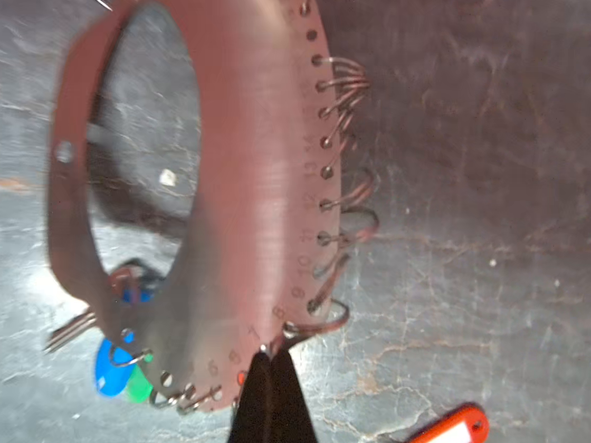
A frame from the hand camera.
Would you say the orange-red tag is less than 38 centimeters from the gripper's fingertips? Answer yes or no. yes
